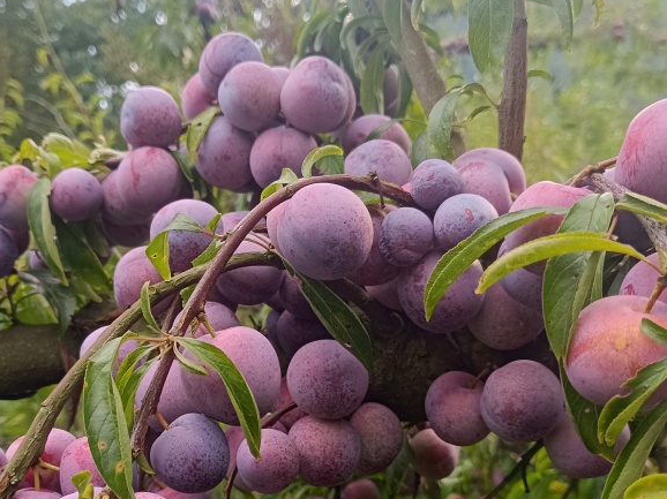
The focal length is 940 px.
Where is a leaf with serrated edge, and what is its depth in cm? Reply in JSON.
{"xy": [552, 250], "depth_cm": 33.6}
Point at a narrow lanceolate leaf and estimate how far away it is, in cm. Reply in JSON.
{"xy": [621, 484], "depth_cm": 34.7}
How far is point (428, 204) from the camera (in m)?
0.503
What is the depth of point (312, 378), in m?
0.503
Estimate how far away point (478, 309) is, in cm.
48.5
